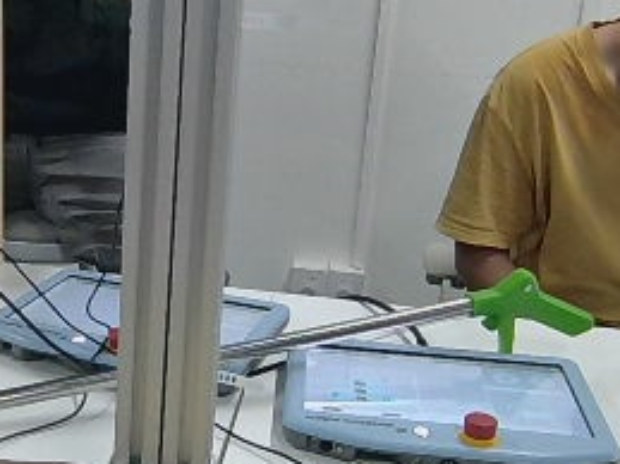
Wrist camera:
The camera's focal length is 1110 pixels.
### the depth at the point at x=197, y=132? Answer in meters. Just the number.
0.64

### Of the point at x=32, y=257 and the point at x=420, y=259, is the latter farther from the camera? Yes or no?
Yes

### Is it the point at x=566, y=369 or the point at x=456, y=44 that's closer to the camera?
point at x=566, y=369

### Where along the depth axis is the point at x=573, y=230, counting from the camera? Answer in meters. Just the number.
1.77

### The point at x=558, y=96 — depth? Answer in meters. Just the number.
1.72

